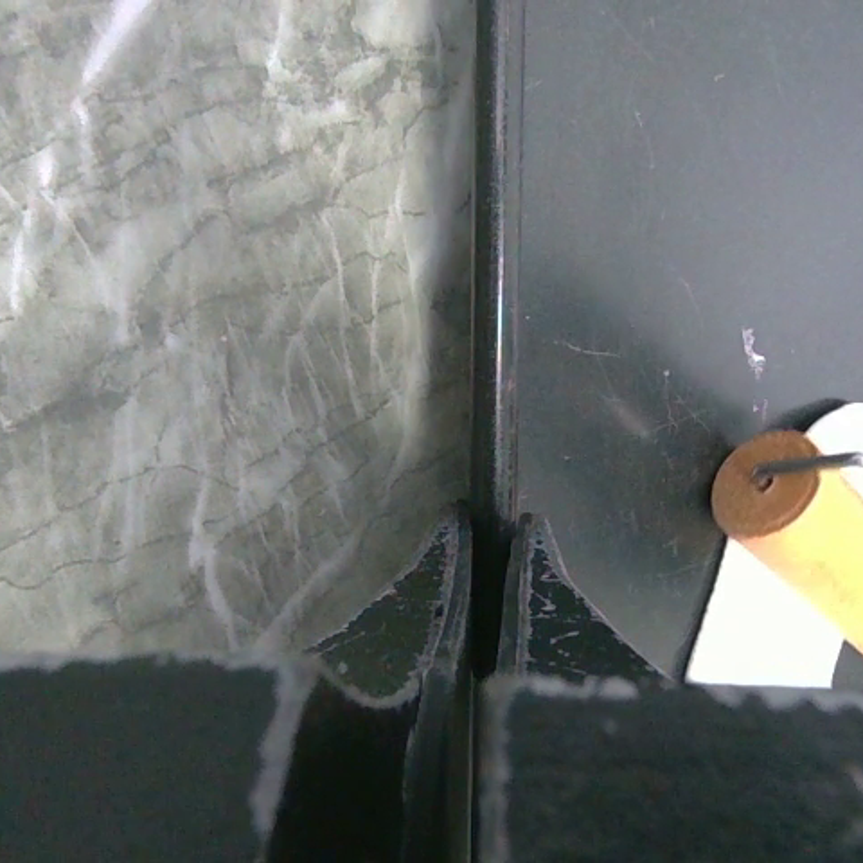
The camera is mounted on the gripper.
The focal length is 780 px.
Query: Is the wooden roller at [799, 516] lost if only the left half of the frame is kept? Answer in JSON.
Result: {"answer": "yes"}
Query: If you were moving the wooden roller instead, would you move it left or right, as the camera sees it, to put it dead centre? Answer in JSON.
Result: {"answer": "left"}
